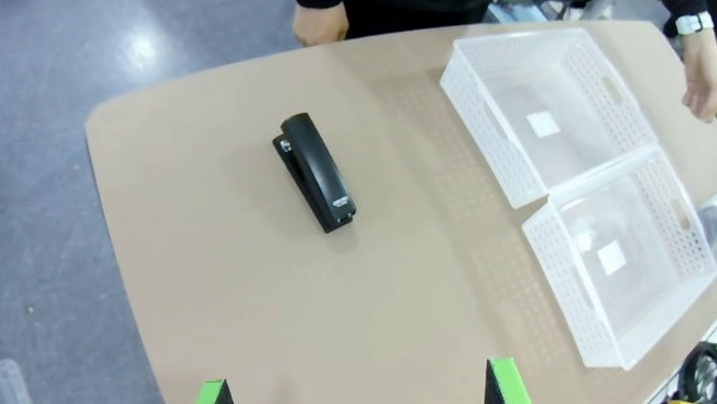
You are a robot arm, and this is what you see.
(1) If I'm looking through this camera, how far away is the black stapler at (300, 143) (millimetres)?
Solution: 436 mm
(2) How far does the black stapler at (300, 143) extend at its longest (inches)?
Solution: 4.6 in
